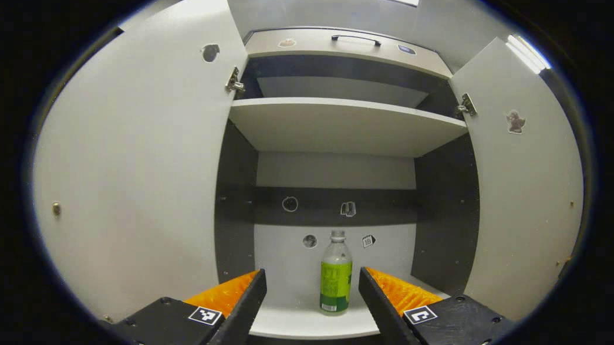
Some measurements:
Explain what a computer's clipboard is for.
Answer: It temporarily stores copied or cut content so that it can be pasted elsewhere.
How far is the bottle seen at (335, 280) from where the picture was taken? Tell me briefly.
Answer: Somewhere near 29.1 centimeters.
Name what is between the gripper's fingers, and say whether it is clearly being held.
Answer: A bottle; not clearly held
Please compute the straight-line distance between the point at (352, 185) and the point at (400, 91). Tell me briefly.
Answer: Roughly 31.6 centimeters in a straight line.
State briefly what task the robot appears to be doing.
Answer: Picking up or placing an item in a cabinet
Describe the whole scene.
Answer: A wide-angle view looks into an open cabinet with white doors, a shelf and dark inner side panels. A clear bottle with a green label stands at the bottom, between two dark gripper fingers with orange parts. Small stickers are dotted around the doors and the back of the cabinet.
